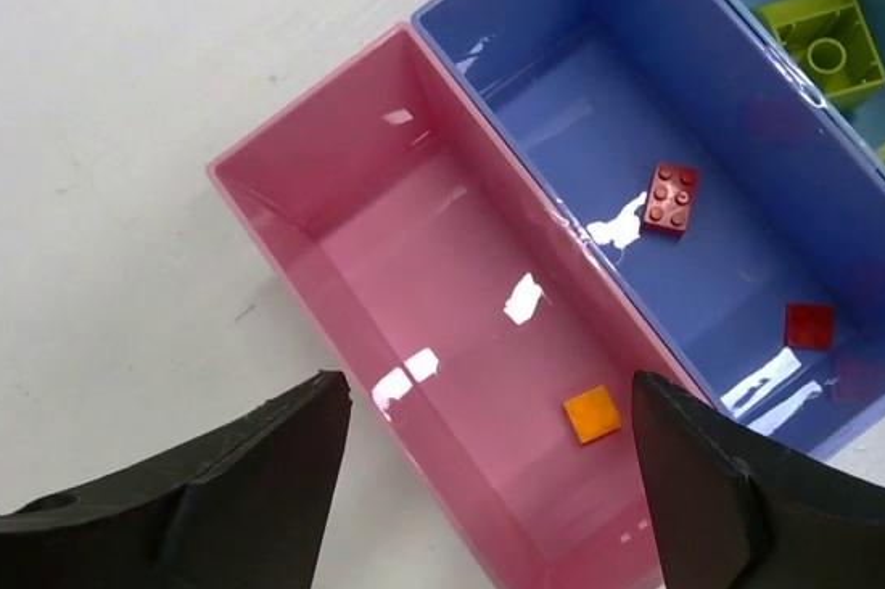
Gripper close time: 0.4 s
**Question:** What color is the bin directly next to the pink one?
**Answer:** Blue

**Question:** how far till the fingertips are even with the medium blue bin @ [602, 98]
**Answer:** 13.8 centimeters

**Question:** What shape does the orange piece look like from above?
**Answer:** Roughly square

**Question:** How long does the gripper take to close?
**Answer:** The gripper takes 0.4 s to close.

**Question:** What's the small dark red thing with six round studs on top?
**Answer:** A toy building brick

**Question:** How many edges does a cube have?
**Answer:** A cube has 12 edges.

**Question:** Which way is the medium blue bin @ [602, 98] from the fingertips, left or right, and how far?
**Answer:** right 4.2 centimeters

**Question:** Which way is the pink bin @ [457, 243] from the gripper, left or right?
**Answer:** left

